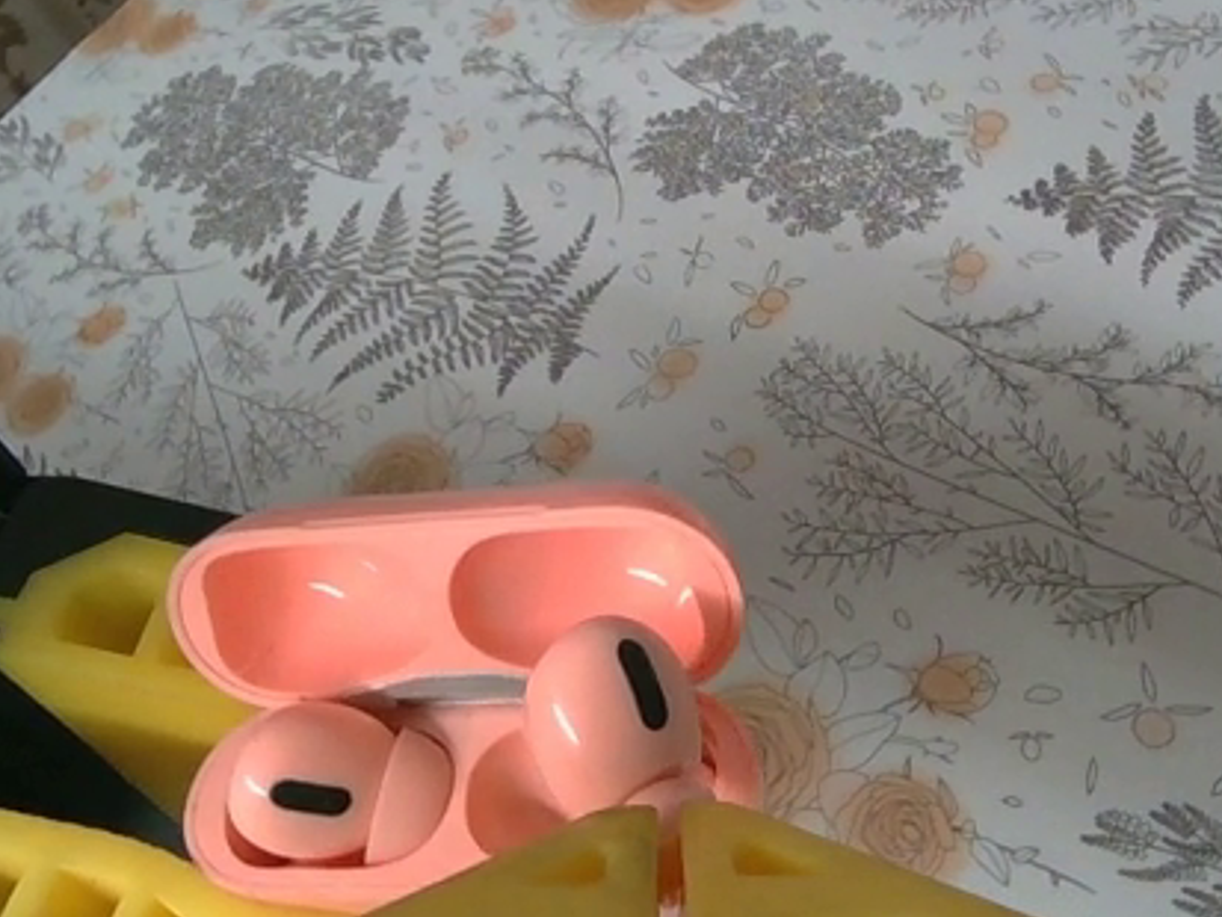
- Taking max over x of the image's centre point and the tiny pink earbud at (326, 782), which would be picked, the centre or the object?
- the centre
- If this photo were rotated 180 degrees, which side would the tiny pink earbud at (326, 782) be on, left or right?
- right
